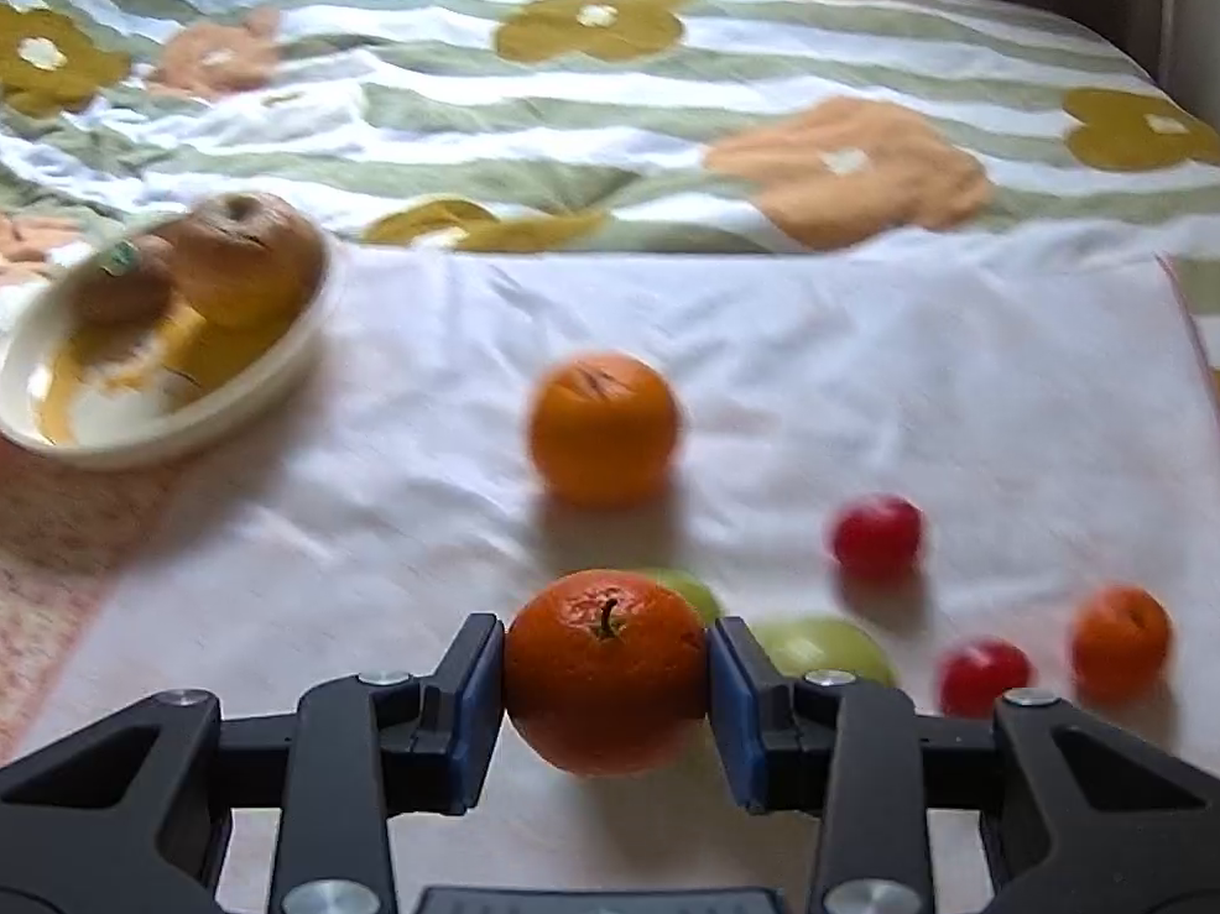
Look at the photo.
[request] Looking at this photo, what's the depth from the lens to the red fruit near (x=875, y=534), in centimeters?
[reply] The red fruit near (x=875, y=534) sits about 31 centimeters away.
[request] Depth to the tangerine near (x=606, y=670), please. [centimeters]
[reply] That's 13 centimeters.
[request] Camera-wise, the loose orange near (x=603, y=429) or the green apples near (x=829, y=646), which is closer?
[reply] The nearer one is the green apples.
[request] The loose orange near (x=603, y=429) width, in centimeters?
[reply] Best guess: 6 centimeters.
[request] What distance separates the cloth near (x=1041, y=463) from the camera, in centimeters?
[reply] Maybe 35 centimeters.
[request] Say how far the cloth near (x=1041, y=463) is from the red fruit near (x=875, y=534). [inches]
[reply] approx 4 inches
